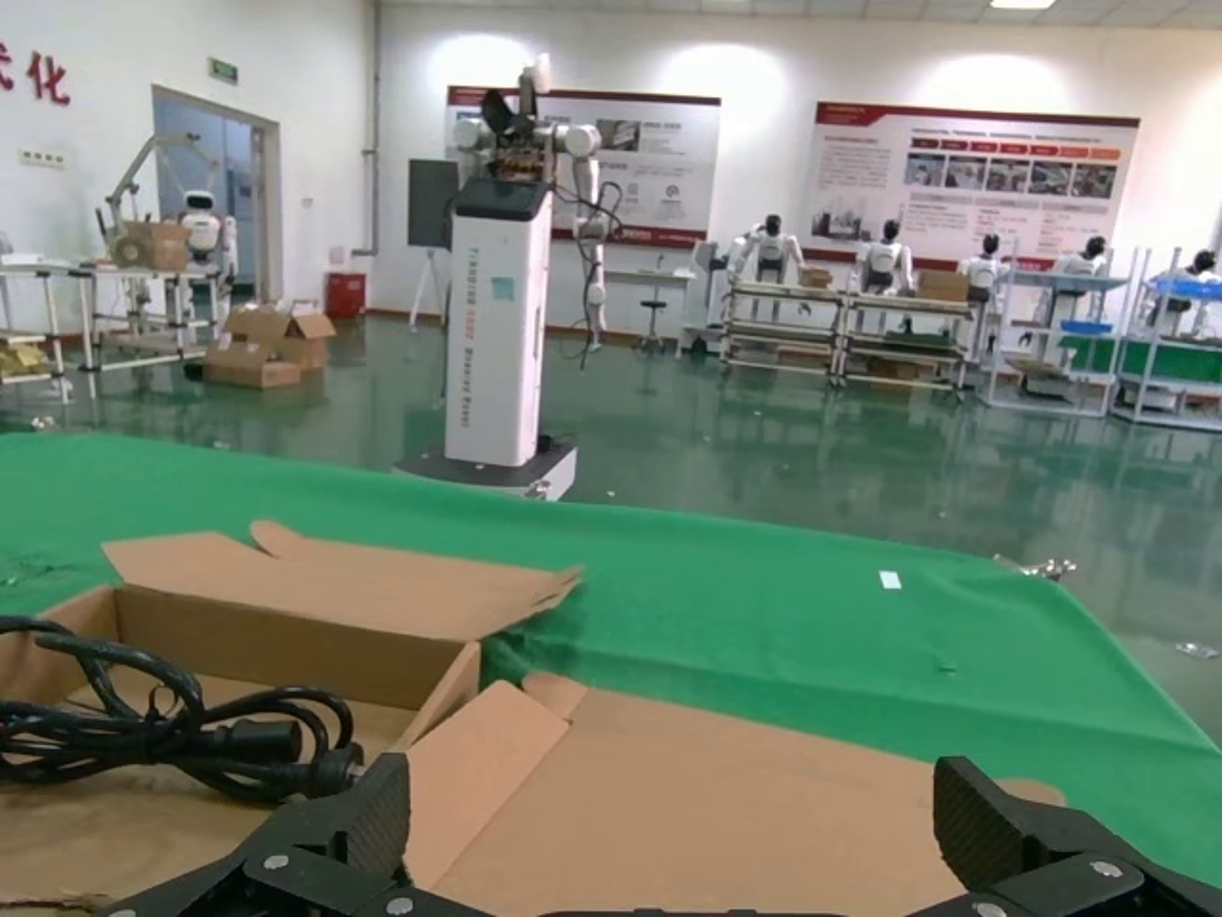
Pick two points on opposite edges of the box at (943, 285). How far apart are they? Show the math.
True size ≈ 37.4 cm
Edges: (918, 282), (967, 289)
Apparent size = √((967 - 918)² + (289 - 282)²) = 49 px
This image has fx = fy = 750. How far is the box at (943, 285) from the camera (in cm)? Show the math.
Depth = focal length · true size / apparent size = 750 · 37.4 / 49 = 572.4 cm
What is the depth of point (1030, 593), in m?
0.69
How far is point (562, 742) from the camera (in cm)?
42.7
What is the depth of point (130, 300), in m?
4.96
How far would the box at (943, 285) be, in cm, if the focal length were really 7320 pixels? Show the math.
Depth = focal length · true size / apparent size = 7320 · 37.4 / 49 = 5587.1 cm
